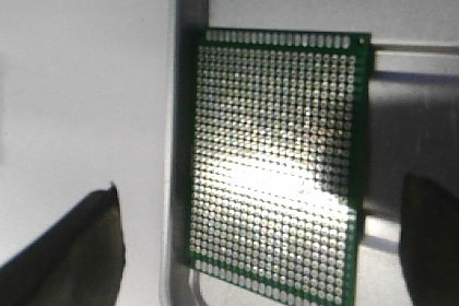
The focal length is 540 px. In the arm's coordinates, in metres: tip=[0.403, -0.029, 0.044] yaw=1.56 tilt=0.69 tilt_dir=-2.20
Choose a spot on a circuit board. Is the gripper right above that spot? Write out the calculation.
Circuit board: pixel (281, 110)
Where the gripper would land: (338, 194)
Offset right in the picture ≈ -0.018 m
Offset up in the picture ≈ 0.023 m
Picture right, in the arm's axes = (cos(yaw), sin(yaw)) = (cos(1.56), sin(1.56)) = (0.011, 1.000)
Picture up, in the arm's axes = (-sin(yaw), cos(yaw)) = (-1.000, 0.011)
Move = offset right · picture right + offset up · picture up = -0.018 · (0.011, 1.000) + 0.023 · (-1.000, 0.011) = (-0.023, -0.018) m
New position = tip + move = (0.403, -0.029) + (-0.023, -0.018) = (0.380, -0.047) m
Length of the move = √((-0.023)² + (-0.018)²) = 0.029 m
Lined up (within 0.02 m)? 0.029 ≥ 0.02, so no
